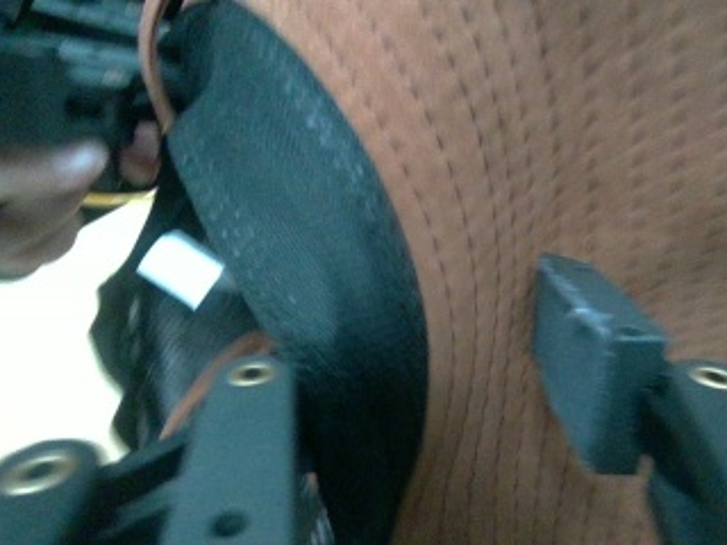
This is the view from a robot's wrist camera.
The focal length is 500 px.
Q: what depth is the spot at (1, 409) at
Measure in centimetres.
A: 42.4
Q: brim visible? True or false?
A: True
